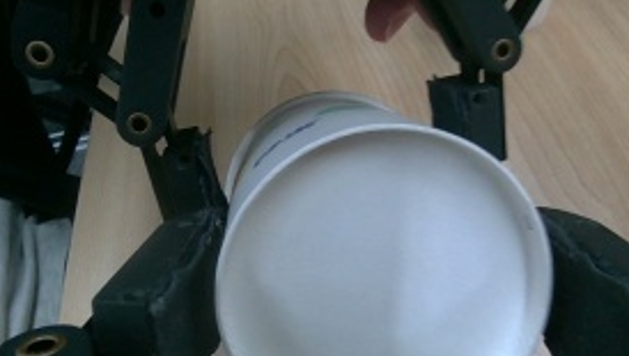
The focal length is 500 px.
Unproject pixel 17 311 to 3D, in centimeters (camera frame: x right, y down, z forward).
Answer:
(-14.2, 6.4, 24.0)

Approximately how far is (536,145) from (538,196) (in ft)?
0.104

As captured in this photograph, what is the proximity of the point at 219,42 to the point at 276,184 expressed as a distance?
0.963 feet

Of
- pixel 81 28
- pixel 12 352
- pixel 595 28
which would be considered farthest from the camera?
pixel 595 28

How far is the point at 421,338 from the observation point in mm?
80

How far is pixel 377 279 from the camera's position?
7.9cm

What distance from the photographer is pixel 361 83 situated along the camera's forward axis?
0.298 m

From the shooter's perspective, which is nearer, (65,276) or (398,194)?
(398,194)

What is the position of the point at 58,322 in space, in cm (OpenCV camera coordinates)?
(-12.2, 6.9, 23.7)

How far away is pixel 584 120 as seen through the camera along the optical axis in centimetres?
25.2

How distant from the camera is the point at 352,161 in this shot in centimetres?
7.7

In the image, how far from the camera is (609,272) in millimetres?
71

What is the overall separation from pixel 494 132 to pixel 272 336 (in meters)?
0.071

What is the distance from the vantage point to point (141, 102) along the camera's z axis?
107 mm

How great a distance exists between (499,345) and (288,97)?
0.239 metres

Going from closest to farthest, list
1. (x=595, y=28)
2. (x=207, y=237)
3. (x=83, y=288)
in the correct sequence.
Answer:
(x=207, y=237)
(x=83, y=288)
(x=595, y=28)

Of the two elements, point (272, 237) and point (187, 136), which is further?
point (187, 136)

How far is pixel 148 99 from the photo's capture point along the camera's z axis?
10.7cm

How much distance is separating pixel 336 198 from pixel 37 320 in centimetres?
22.9

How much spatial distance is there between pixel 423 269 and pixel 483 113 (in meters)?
0.051

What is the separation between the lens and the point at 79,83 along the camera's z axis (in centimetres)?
10.8

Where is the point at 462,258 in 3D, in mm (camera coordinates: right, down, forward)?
(24, 13, 79)

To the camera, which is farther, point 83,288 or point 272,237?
point 83,288
